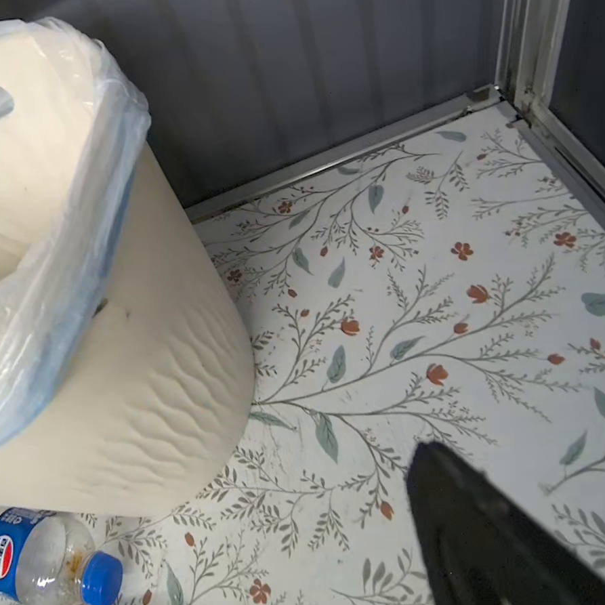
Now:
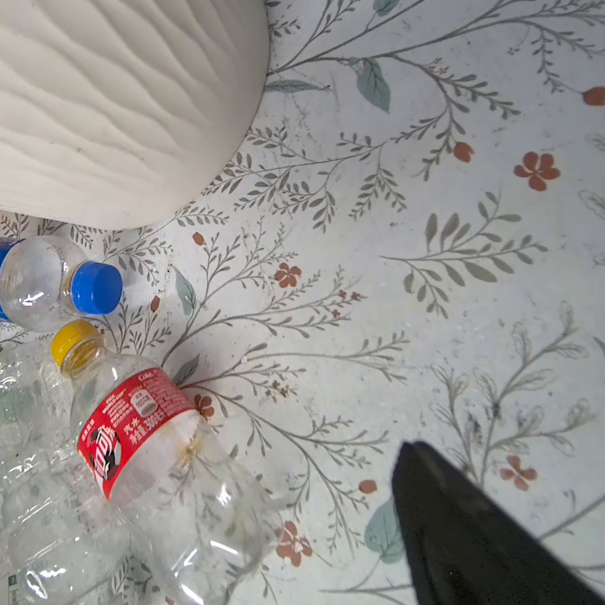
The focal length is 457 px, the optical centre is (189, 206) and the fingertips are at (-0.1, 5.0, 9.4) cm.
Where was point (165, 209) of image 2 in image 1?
[164, 506]
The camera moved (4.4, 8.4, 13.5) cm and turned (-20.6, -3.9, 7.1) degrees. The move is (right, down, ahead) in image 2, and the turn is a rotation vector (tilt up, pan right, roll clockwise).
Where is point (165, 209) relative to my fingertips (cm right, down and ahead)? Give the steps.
Same point in image 1: (164, 506)
Lens distortion: small, but non-square pixels can throw off triangulation
Depth by eye ≈ 29.9 cm
Right of the camera = (x - centre x) · depth / focal length = (165 - 189) · 29.9 / 457 = -1.6 cm
Down from the camera = (y - centre y) · depth / focal length = (209 - 206) · 29.9 / 457 = 0.2 cm
From the fingertips = (right, down, depth) - fingertips = (-1.6, 0.2, 29.9) - (-0.1, 5.0, 9.4) = (-1.5, -4.8, 20.5) cm
Would closing now pinch that exact spot? no
